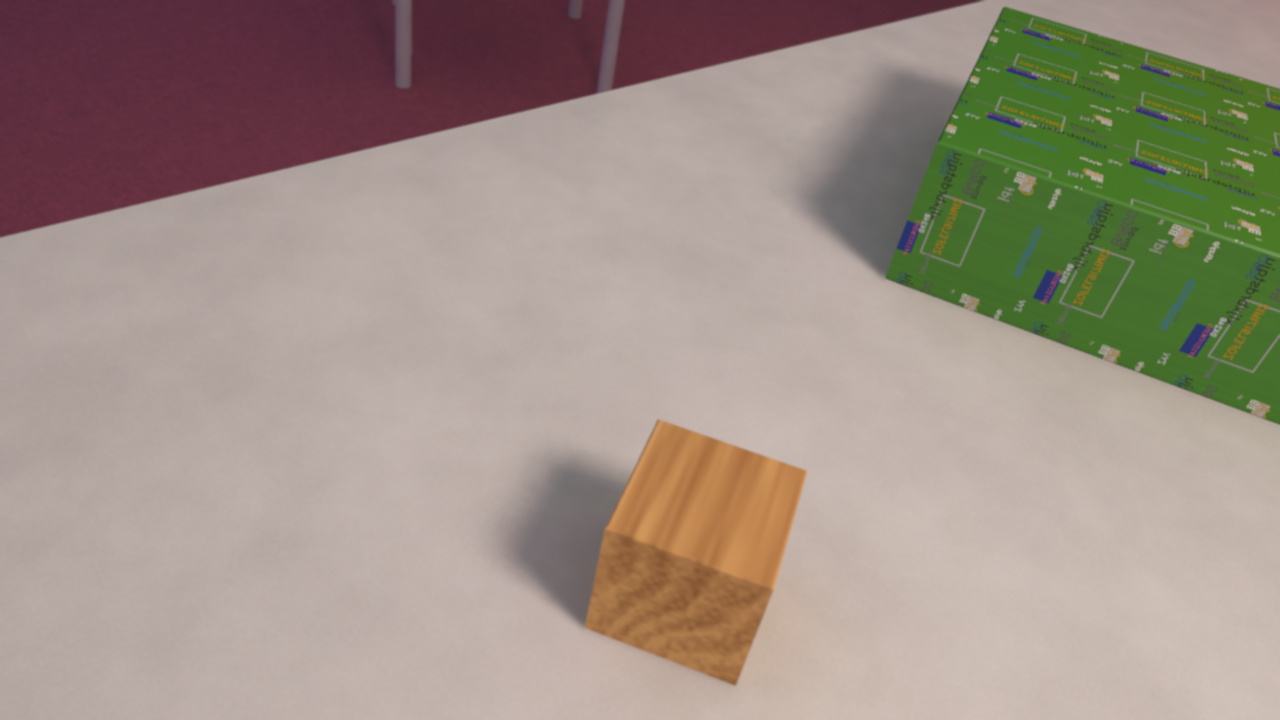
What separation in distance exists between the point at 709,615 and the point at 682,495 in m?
0.028

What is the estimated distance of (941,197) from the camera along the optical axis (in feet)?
1.173

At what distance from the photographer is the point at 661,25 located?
7.428ft

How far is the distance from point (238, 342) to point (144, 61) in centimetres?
173.4

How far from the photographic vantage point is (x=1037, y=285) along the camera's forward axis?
1.184ft

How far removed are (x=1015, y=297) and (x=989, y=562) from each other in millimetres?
123

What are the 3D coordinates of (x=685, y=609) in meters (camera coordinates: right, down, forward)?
(0.010, 0.057, 0.228)

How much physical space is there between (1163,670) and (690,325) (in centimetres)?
17.2

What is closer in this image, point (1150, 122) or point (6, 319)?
point (6, 319)

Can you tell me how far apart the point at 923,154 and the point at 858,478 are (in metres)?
0.228

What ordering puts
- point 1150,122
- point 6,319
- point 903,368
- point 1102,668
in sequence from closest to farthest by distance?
point 1102,668
point 6,319
point 903,368
point 1150,122

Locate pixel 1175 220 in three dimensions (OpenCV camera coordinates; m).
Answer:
(0.176, -0.046, 0.330)

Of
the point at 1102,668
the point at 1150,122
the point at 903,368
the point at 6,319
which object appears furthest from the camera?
the point at 1150,122

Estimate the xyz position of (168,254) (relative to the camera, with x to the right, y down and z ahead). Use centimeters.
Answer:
(-15.5, -3.5, 33.0)

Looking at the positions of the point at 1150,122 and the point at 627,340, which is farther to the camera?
the point at 1150,122

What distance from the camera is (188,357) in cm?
29.5

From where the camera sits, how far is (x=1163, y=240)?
334 millimetres

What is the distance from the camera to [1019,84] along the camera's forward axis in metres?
0.398

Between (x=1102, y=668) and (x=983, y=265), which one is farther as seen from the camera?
(x=983, y=265)

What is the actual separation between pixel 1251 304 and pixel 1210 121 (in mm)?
104

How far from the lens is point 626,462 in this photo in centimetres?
29.0

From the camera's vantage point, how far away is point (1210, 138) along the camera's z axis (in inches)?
15.21

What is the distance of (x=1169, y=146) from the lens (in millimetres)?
374
